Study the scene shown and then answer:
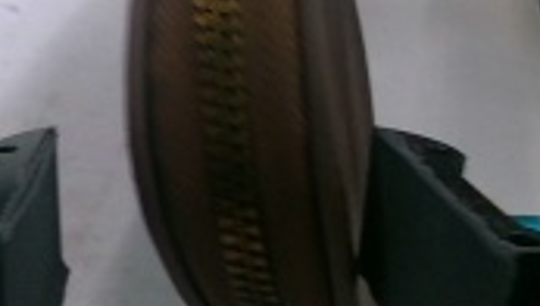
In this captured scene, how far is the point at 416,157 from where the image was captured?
98mm

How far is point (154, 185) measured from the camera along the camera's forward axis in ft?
0.283

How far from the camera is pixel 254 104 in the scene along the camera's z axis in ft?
0.265

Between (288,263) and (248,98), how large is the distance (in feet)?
0.078

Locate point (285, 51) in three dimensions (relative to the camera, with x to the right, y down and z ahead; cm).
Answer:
(0.1, -1.2, 8.1)

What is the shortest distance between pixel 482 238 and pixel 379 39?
19.1 centimetres

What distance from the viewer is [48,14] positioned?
20.4cm

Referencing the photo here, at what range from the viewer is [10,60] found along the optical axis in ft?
0.601

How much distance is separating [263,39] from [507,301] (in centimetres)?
3.9

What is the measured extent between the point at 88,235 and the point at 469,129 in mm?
142

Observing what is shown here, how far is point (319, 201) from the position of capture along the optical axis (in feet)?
0.283

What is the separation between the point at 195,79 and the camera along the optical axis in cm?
8.1

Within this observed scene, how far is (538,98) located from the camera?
0.888ft

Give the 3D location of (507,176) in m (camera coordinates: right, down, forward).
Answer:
(0.073, 0.008, 0.228)

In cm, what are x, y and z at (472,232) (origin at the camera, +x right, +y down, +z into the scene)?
(2.2, 0.9, 8.2)

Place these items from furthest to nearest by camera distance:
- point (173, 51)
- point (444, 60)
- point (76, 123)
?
1. point (444, 60)
2. point (76, 123)
3. point (173, 51)

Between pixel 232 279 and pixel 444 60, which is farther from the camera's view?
pixel 444 60

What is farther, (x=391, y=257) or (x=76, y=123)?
(x=76, y=123)

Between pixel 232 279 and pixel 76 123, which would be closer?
pixel 232 279

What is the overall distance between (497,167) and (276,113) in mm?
165

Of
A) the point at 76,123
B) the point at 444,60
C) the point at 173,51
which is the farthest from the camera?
the point at 444,60

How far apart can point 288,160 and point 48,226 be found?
0.037 m

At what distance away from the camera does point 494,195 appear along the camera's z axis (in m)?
0.219
